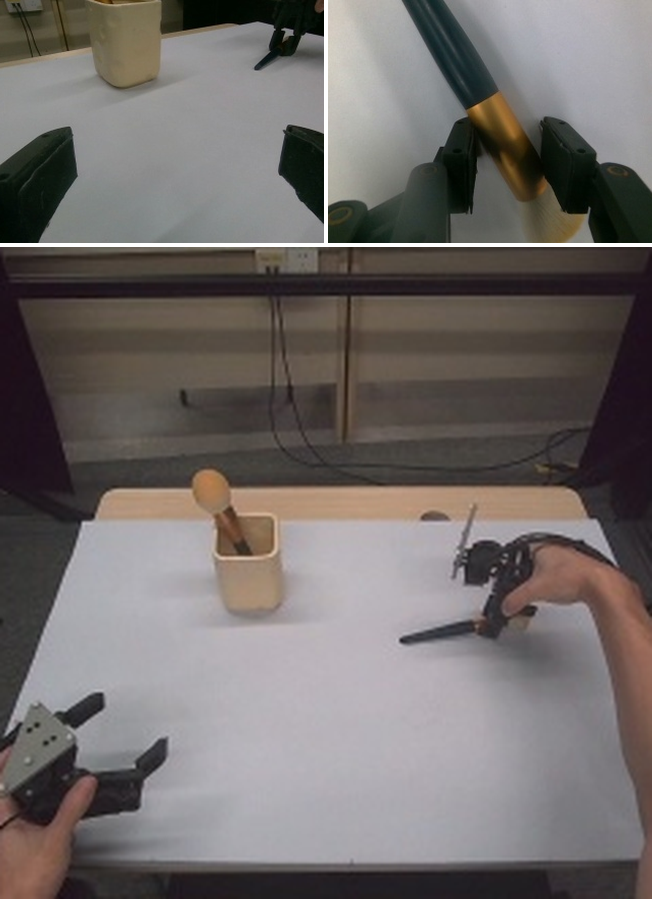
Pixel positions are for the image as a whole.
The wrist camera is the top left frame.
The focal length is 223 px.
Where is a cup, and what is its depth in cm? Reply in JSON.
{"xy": [125, 41], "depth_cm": 27.2}
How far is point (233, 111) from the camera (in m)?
0.271
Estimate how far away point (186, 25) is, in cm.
145.4
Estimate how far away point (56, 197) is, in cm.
7.7
